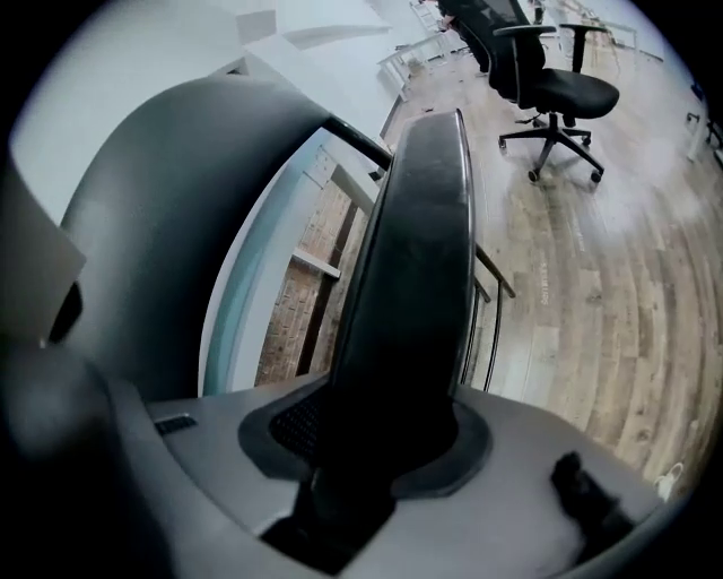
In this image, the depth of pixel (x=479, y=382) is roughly 54.5 centimeters.
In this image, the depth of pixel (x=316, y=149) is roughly 24.9 centimeters.
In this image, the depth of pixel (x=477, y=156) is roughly 87.4 centimeters.
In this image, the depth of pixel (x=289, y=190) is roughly 23.4 centimeters.
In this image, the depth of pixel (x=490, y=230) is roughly 71.4 centimeters.
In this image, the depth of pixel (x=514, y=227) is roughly 64.0 centimeters.
